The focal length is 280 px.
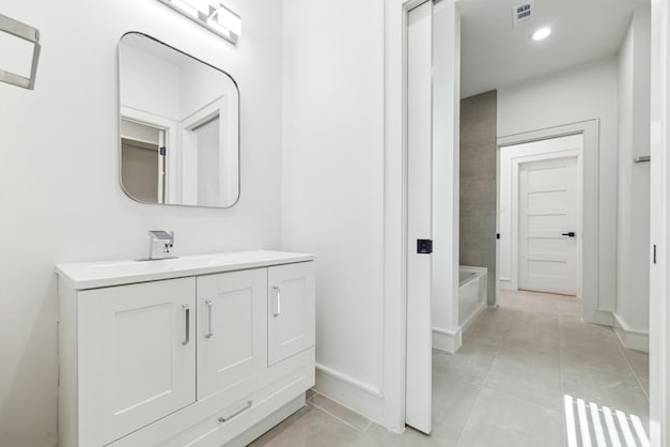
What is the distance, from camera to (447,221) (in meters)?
2.29

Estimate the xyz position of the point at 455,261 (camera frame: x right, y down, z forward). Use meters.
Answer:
(0.99, 0.31, 2.28)

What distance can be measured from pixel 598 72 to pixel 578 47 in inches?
17.0

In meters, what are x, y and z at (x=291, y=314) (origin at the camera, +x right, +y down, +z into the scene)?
(-0.21, 0.44, 1.35)

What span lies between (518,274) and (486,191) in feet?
6.32

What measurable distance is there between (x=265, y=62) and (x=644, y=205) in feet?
10.2

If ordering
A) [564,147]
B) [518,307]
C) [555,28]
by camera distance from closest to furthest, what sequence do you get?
1. [555,28]
2. [518,307]
3. [564,147]

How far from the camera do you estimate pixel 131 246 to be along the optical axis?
124cm

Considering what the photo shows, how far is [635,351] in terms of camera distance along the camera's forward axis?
2.19 m

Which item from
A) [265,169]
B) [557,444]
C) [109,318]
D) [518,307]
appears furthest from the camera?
[518,307]

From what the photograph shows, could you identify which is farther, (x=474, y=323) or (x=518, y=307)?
(x=518, y=307)

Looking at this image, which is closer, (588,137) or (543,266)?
(588,137)

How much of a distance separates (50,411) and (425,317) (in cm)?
155

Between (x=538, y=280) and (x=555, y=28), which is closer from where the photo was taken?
(x=555, y=28)

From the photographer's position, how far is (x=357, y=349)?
59.6 inches

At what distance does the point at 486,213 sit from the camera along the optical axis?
3484 mm

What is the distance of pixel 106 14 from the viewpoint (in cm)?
118

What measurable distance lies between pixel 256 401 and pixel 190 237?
834mm

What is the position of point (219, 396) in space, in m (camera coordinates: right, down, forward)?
(-0.44, 0.66, 1.07)

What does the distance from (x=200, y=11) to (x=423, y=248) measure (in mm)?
1659

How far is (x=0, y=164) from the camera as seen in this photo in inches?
37.9

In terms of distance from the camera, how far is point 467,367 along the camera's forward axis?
195 centimetres

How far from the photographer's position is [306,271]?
1.44m
